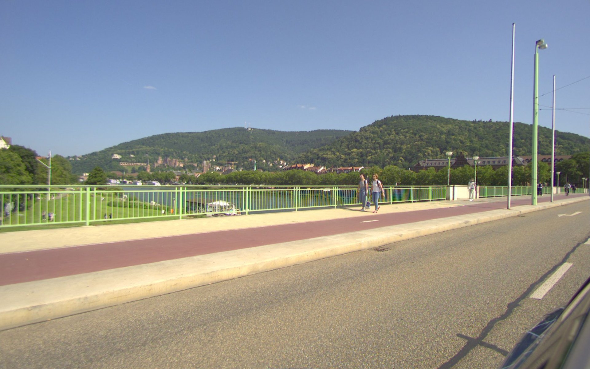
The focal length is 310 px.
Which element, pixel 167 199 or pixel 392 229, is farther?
pixel 167 199

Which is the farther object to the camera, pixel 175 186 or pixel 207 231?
pixel 175 186

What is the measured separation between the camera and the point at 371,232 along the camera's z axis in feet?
26.7

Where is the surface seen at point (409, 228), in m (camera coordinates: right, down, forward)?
(3.48, 1.33, 8.97)

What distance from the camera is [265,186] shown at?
1167cm

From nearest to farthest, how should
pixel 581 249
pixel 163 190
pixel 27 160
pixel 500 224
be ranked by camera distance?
pixel 581 249
pixel 163 190
pixel 500 224
pixel 27 160

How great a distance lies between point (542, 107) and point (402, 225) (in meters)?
18.4

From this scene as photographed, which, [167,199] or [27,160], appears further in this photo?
[27,160]

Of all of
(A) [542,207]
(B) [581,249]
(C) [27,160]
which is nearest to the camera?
(B) [581,249]

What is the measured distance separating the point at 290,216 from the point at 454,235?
5169 mm

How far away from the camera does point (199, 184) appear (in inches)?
392

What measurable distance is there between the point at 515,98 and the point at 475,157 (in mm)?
10186

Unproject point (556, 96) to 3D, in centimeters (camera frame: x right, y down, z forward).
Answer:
(2137, -653, 2451)

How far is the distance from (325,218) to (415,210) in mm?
5823

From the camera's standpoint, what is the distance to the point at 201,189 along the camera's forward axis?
10.1 meters

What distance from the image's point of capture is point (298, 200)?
12.7 metres

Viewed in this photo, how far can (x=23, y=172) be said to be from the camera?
7190 centimetres

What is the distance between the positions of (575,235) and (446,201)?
1112 centimetres

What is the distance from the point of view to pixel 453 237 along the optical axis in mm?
8522

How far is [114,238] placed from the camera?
21.5 ft

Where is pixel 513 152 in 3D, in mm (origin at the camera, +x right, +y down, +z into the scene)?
(12176, -1510, 16718)

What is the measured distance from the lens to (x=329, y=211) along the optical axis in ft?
42.3

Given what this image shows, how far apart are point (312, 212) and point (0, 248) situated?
29.9 ft
